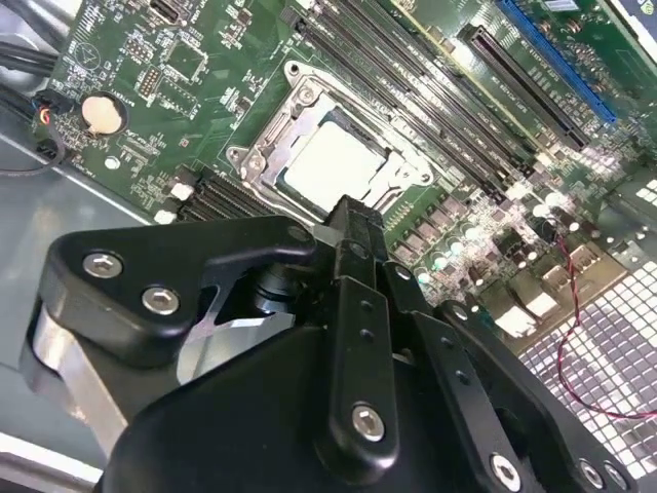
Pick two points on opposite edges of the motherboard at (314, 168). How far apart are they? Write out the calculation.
Actual size ≈ 33.2 cm
Edge pixels: (77, 168), (644, 168)
Apparent size = 644 − 77 = 567 px
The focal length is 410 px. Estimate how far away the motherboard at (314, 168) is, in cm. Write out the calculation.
Depth = focal length × actual size / apparent size = 410 × 33.2 / 567 = 24.0 cm
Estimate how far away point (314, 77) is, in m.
0.208
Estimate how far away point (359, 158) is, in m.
0.225
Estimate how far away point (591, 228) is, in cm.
25.2
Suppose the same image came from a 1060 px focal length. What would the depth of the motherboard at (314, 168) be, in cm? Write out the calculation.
Depth = focal length × actual size / apparent size = 1060 × 33.2 / 567 = 62.1 cm
